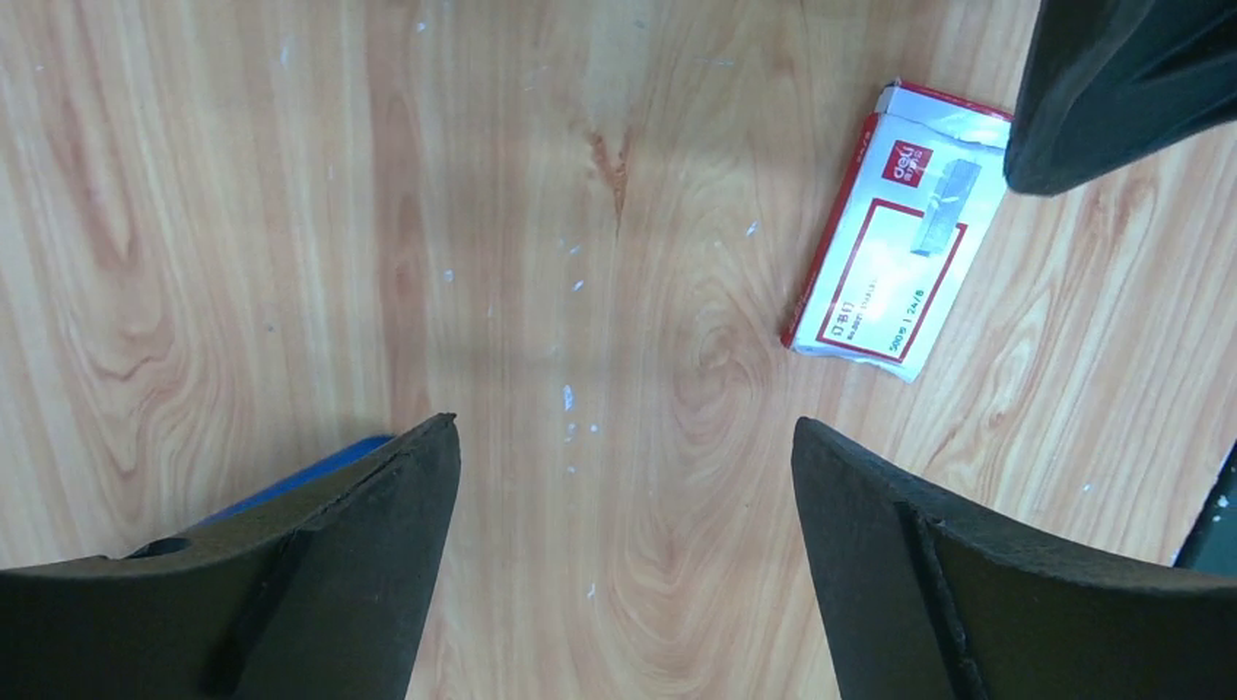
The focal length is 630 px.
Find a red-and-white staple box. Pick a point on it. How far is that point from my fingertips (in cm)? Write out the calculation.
Where the fingertips would meet: pixel (623, 430), depth ≈ 14.9 cm
Red-and-white staple box: pixel (893, 234), depth ≈ 17.0 cm
Ahead = object depth − fingertip depth = 17.0 − 14.9 = 2.1 cm
Right of the fingertips ≈ 7.3 cm
Down from the fingertips ≈ -5.0 cm
Distance = √(ahead² + right² + down²) = √(2.1² + 7.3² + (-5.0)²) = 9.1 cm
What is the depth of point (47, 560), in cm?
24.9
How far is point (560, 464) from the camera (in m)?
0.217
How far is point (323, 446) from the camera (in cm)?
22.1
